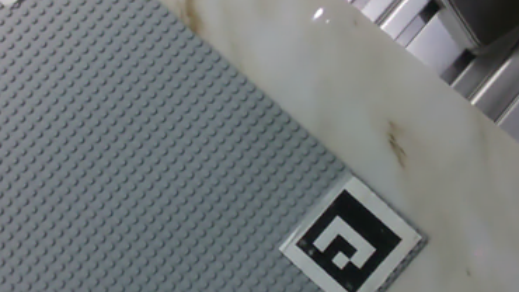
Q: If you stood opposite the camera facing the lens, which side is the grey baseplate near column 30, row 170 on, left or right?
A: Right.
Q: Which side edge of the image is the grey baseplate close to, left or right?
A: Left.
